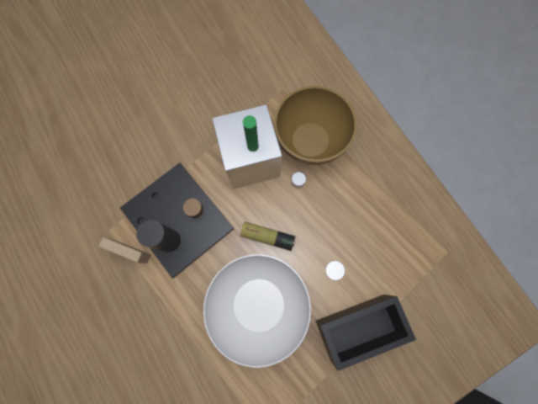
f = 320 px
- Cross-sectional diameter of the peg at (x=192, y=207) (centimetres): 2.3
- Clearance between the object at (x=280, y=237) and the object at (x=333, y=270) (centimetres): 5.1
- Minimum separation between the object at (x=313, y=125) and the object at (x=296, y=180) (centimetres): 1.3
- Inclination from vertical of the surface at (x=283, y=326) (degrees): 39
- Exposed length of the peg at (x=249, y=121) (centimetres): 6.1
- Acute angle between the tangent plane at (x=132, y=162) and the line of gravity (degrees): 90
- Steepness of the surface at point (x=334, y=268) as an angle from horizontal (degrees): 0
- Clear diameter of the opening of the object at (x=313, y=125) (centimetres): 10.0
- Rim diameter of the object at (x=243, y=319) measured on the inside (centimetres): 11.7
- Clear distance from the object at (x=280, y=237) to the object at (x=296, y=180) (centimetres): 6.6
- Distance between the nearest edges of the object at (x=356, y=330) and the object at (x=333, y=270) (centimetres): 3.7
